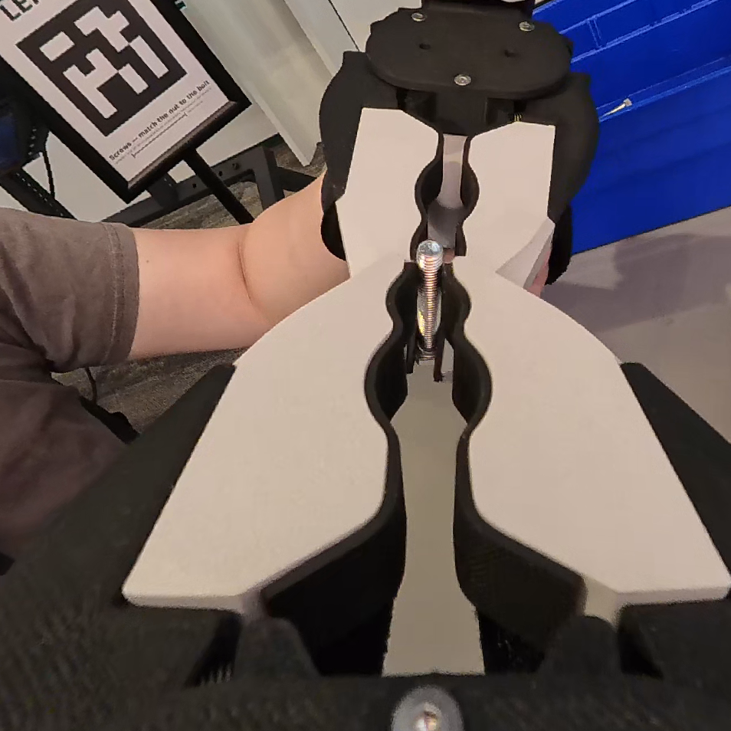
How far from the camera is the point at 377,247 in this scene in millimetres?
166

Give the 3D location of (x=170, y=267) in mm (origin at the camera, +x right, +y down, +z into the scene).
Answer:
(-148, -82, 502)

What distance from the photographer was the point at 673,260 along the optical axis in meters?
0.366

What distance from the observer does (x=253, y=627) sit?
0.066 metres

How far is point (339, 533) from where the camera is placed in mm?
74

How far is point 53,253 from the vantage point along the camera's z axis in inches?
18.50

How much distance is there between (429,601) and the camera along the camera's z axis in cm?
32.9

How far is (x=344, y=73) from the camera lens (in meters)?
0.204

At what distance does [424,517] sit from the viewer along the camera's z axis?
360 mm

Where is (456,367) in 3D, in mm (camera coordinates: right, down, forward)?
(16, 0, 102)

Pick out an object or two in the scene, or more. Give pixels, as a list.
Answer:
- bolt [426, 297]
